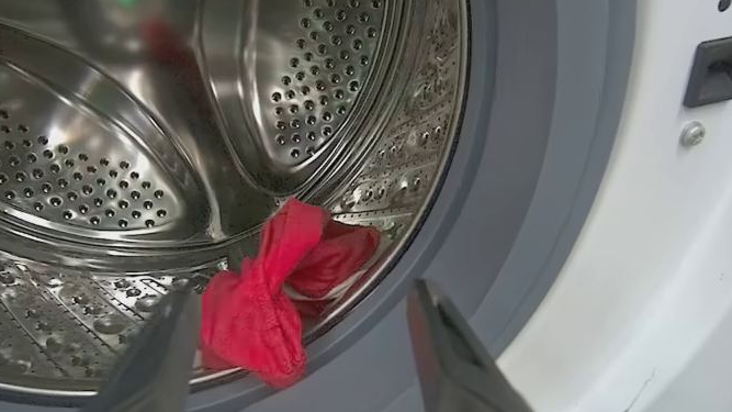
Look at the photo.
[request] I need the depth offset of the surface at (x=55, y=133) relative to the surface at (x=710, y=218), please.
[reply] 19.5 centimetres
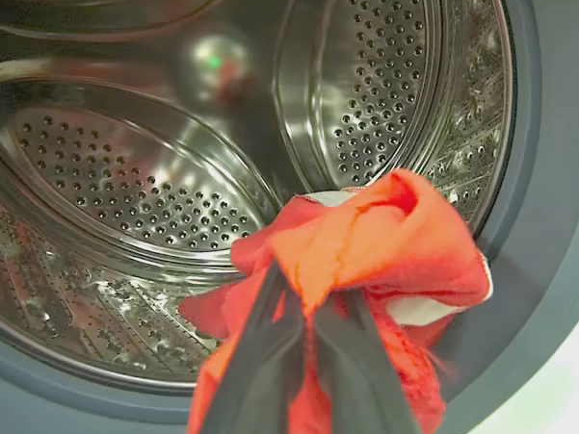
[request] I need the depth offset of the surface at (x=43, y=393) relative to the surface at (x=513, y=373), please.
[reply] 3.1 centimetres
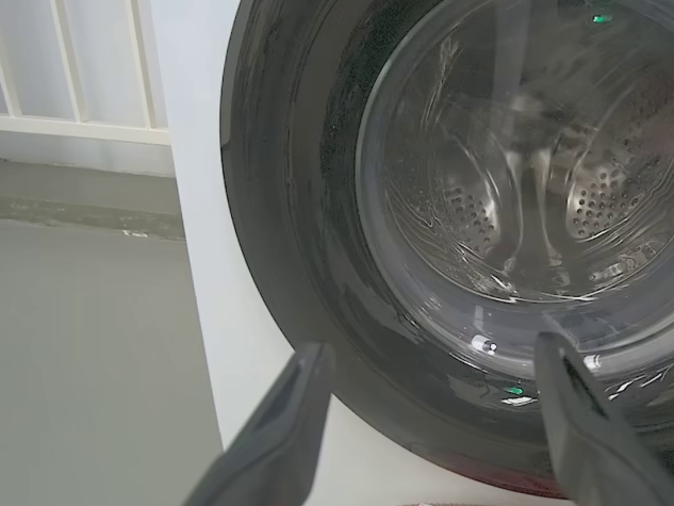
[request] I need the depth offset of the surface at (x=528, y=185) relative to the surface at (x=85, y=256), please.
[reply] -87.7 centimetres
